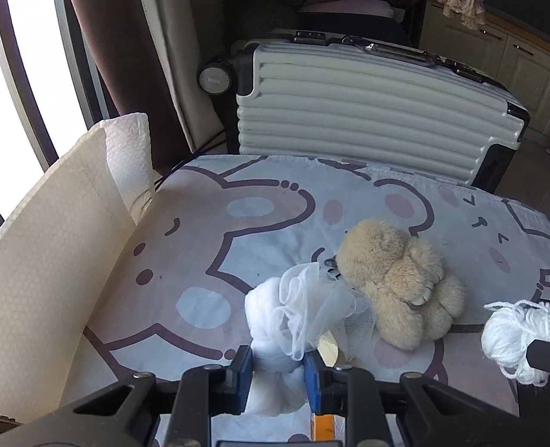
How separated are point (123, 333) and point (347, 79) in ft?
1.438

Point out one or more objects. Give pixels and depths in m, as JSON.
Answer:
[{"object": "cream honeycomb paper sheet", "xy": [22, 275], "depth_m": 0.244}]

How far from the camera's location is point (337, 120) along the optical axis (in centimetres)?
47.1

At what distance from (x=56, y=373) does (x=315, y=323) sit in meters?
0.319

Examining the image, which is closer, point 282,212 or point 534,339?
point 534,339

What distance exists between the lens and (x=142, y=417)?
0.222ft

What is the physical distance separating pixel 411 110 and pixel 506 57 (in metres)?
1.025

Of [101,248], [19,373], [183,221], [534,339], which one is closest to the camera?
[534,339]

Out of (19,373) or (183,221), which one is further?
(183,221)

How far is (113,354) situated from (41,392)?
0.103m

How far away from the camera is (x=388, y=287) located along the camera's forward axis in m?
0.292

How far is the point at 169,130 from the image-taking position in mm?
494

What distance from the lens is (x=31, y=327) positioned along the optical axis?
247 millimetres

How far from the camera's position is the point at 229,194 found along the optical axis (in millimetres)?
466

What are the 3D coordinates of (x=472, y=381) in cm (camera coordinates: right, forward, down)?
(21.2, 26.1, 15.7)

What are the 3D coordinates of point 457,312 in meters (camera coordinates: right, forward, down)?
(0.188, 0.283, 0.084)

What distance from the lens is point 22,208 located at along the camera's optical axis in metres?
0.259

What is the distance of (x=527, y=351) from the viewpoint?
141 millimetres
